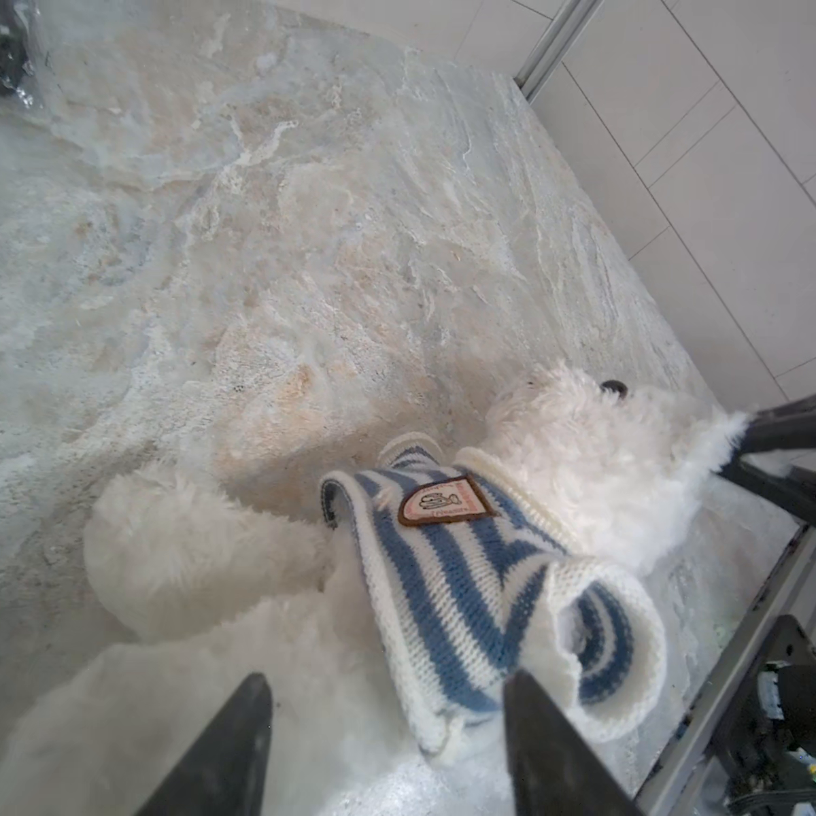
Operator: How far does the fluffy leg at (193, 558) lie from the point of view of this shot?
Robot: Approx. 18.1 cm.
Operator: How far should the hand move laterally to line up with the fluffy leg at (193, 558)?
Robot: Left: 7.4 cm.
Operator: How far off is the blue-and-white striped shirt at (468, 587) from the hand's fingertips?
Robot: Approx. 6.1 cm.
